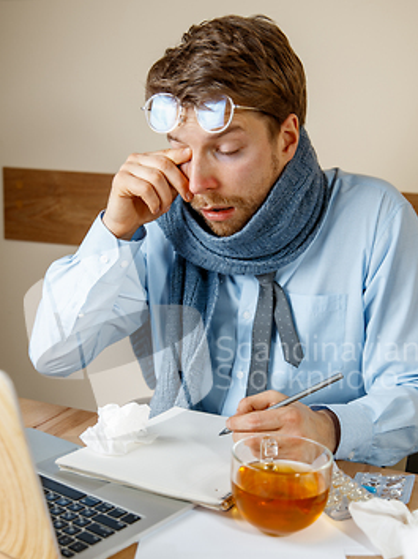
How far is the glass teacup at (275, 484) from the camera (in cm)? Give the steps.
Edge pixels: (281, 435), (281, 535)
Actual size ≈ 12.6 cm
Apparent size = 535 - 435 = 100 px
Focal length ≈ 630 px
Distance from the camera = focal length × actual size / apparent size = 630 × 12.6 / 100 = 79.4 cm
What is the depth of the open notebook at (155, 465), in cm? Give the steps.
Edge pixels: (58, 459), (227, 505)
Actual size ≈ 26.3 cm
Apparent size = √((227 - 58)² + (505 - 459)²) = 175 px
Distance from the camera = focal length × actual size / apparent size = 630 × 26.3 / 175 = 94.7 cm
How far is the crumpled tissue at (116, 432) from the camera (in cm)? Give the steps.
Edge pixels: (79, 437), (153, 437)
Actual size ≈ 11.6 cm
Apparent size = 153 - 79 = 74 px
Distance from the camera = focal length × actual size / apparent size = 630 × 11.6 / 74 = 98.8 cm
